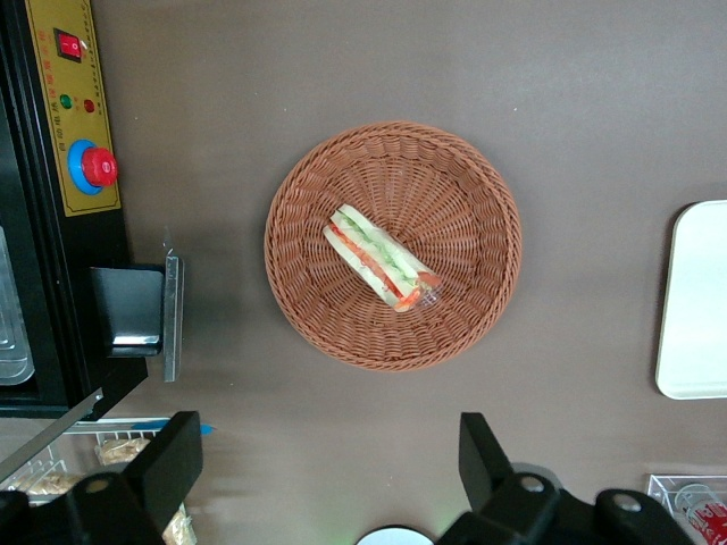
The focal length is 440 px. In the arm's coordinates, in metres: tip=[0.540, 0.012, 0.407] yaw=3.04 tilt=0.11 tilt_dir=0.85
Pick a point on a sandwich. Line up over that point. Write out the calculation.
Sandwich: at (381, 259)
Spot straight below the gripper: (372, 251)
Error right in the picture ≈ 0.009 m
Error up in the picture ≈ -0.007 m
Picture right, in the arm's axes = (cos(yaw), sin(yaw)) = (cos(3.04), sin(3.04)) = (-0.995, 0.101)
Picture up, in the arm's axes = (-sin(yaw), cos(yaw)) = (-0.101, -0.995)
Move = error right * picture right + error up * picture up = 0.009 * (-0.995, 0.101) + (-0.007) * (-0.101, -0.995) = (-0.008, 0.008) m
Goal = tip + move = (0.540, 0.012) + (-0.008, 0.008) = (0.532, 0.020) m
Length of the move = sqrt((-0.008)^2 + 0.008^2) = 0.011 m
Lined up already (within 0.02 m)? 0.011 < 0.02, so yes
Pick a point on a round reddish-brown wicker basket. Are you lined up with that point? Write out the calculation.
Round reddish-brown wicker basket: at (454, 170)
Spot straight below the gripper: (372, 251)
Error right in the picture ≈ 0.091 m
Error up in the picture ≈ 0.082 m
Picture right, in the arm's axes = (cos(yaw), sin(yaw)) = (cos(3.04), sin(3.04)) = (-0.995, 0.101)
Picture up, in the arm's axes = (-sin(yaw), cos(yaw)) = (-0.101, -0.995)
Move = error right * picture right + error up * picture up = 0.091 * (-0.995, 0.101) + 0.082 * (-0.101, -0.995) = (-0.099, -0.072) m
Goal = tip + move = (0.540, 0.012) + (-0.099, -0.072) = (0.441, -0.060) m
Length of the move = sqrt((-0.099)^2 + (-0.072)^2) = 0.122 m
Lined up (within 0.02 m)? 0.122 >= 0.02, so no
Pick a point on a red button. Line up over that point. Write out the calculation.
Red button: at (97, 167)
Spot straight below the gripper: (372, 251)
Error right in the picture ≈ -0.292 m
Error up in the picture ≈ 0.092 m
Picture right, in the arm's axes = (cos(yaw), sin(yaw)) = (cos(3.04), sin(3.04)) = (-0.995, 0.101)
Picture up, in the arm's axes = (-sin(yaw), cos(yaw)) = (-0.101, -0.995)
Move = error right * picture right + error up * picture up = -0.292 * (-0.995, 0.101) + 0.092 * (-0.101, -0.995) = (0.281, -0.121) m
Goal = tip + move = (0.540, 0.012) + (0.281, -0.121) = (0.821, -0.109) m
Length of the move = sqrt(0.281^2 + (-0.121)^2) = 0.306 m
Lined up already (within 0.02 m)? 0.306 >= 0.02, so no
